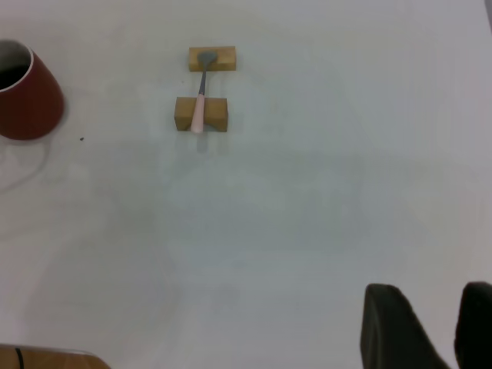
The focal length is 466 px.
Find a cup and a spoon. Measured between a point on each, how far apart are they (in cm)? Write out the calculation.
Cup: pixel (27, 95), depth ≈ 51.9 cm
Spoon: pixel (200, 95), depth ≈ 55.3 cm
Gap in the image plane ≈ 18.8 cm
Depth gap = 55.3 - 51.9 = 3.4 cm
Distance = √(gap in the image plane² + depth gap²) = √(18.8² + 3.4²) = 19.1 cm
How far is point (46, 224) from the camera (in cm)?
50.5
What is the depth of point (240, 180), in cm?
53.4
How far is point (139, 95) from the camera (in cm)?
59.1
